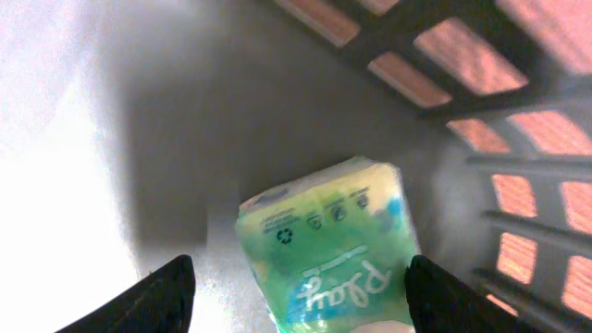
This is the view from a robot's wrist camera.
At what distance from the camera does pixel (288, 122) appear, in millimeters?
109mm
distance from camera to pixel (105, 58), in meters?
0.094m
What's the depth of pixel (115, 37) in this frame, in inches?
3.7in
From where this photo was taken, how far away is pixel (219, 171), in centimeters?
10.7cm
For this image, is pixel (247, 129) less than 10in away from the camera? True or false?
true
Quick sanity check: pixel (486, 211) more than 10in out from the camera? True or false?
false
